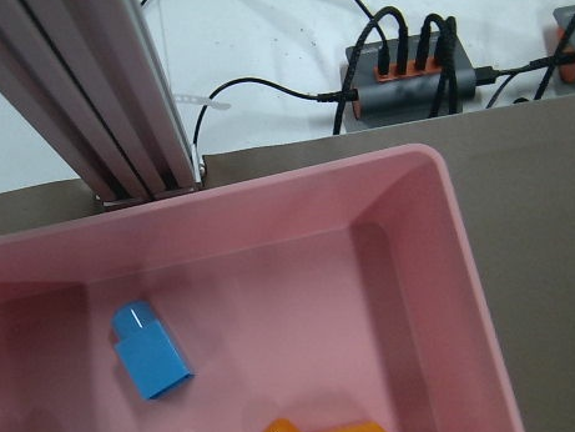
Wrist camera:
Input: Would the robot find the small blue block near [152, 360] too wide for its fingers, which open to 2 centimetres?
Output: Yes
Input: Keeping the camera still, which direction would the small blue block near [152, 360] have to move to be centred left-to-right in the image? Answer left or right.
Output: Right
